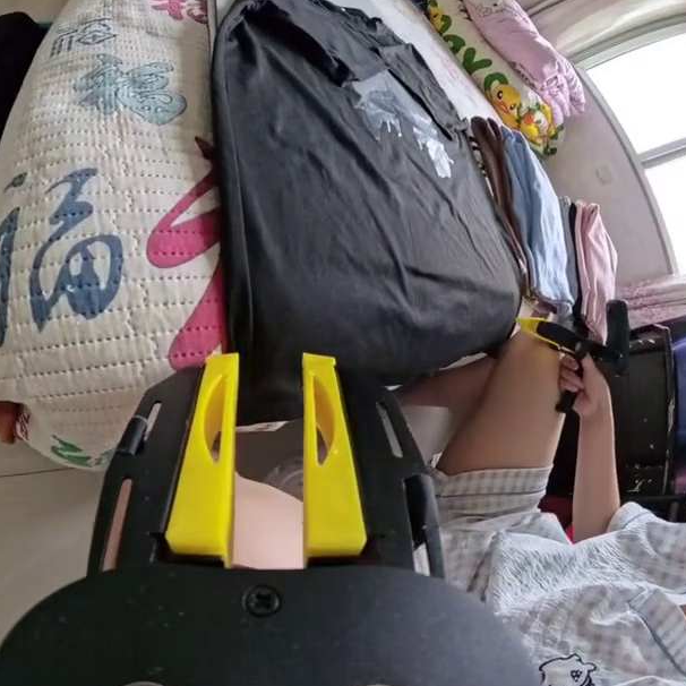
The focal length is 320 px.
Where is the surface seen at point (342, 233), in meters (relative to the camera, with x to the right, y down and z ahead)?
(0.002, -0.090, 0.256)

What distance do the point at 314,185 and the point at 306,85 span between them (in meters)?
0.148

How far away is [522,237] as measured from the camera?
622mm

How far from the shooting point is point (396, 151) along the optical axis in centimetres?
36.3

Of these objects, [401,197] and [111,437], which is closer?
[111,437]

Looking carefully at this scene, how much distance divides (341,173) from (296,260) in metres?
0.120

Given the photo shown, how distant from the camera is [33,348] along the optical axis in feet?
0.392

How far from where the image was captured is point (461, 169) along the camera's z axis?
50.8 centimetres

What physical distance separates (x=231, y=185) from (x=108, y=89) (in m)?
0.145

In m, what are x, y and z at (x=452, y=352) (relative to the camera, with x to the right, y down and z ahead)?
(0.144, 0.012, 0.410)

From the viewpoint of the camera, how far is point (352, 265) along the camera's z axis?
257mm

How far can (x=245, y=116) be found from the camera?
0.216m

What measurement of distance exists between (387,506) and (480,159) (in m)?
0.783

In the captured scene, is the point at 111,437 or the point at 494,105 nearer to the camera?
the point at 111,437

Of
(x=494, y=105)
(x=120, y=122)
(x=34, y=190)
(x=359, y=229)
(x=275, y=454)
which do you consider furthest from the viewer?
(x=494, y=105)

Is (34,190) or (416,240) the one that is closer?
(34,190)

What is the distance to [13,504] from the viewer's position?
1.150ft

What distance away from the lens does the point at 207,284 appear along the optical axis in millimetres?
177

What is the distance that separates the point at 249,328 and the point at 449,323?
26.3cm

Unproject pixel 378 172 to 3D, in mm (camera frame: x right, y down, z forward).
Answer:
(44, -179, 313)

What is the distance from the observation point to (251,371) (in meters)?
0.203

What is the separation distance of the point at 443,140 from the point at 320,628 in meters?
0.631

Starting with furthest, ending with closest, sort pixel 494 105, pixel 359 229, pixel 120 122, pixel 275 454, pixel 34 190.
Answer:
pixel 494 105, pixel 275 454, pixel 359 229, pixel 120 122, pixel 34 190
